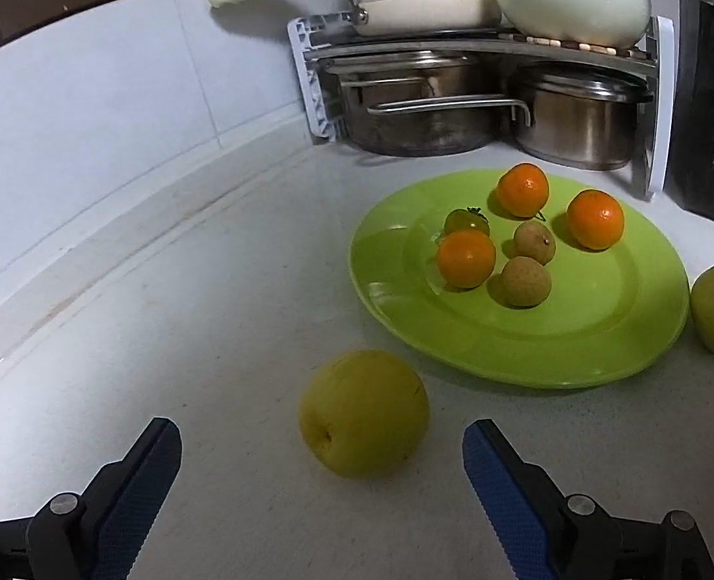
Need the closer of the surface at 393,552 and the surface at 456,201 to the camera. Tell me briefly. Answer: The surface at 393,552 is nearer.
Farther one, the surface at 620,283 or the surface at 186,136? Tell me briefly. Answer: The surface at 186,136, I'd say.
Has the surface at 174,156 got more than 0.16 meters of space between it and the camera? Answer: yes
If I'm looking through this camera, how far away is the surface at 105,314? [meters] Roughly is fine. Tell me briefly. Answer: About 0.27 meters.
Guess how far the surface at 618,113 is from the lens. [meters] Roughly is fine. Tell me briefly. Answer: Approximately 0.30 meters.
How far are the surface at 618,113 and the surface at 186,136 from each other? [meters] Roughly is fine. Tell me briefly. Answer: Around 0.44 meters, point to point.
